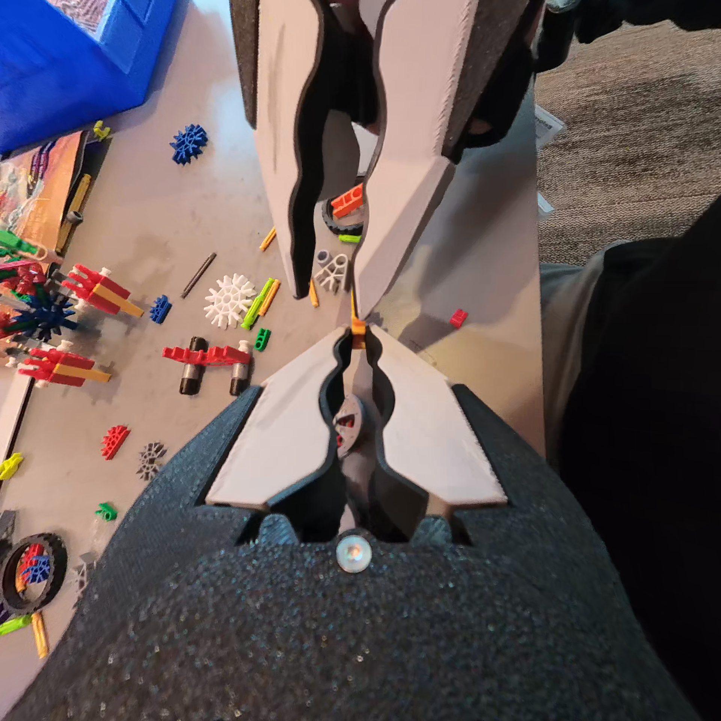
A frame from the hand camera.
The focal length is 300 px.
the surface at (x=507, y=496) z distance from camera - 64 millimetres
far object the surface at (x=380, y=456) vs the surface at (x=244, y=303) - the surface at (x=244, y=303)
the surface at (x=585, y=202) observed depth - 869 millimetres
d(the surface at (x=380, y=456), the surface at (x=507, y=496)) - 28 millimetres
the surface at (x=334, y=30) depth - 95 millimetres
dist the surface at (x=585, y=202) to the surface at (x=302, y=404) - 1125 millimetres
